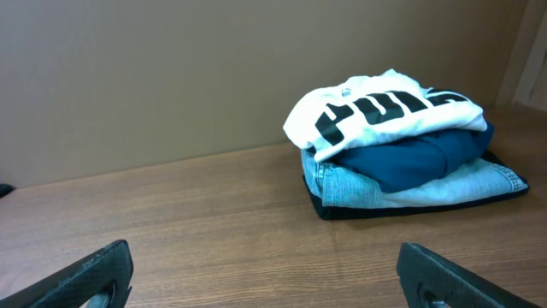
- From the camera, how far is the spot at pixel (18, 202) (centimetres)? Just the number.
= 59.6
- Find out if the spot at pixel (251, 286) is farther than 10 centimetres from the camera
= yes
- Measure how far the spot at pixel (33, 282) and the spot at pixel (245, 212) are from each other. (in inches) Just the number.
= 11.7
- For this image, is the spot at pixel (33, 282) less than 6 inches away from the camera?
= no
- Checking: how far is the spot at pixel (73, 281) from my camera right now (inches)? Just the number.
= 2.6
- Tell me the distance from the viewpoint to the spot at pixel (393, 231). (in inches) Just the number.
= 13.3
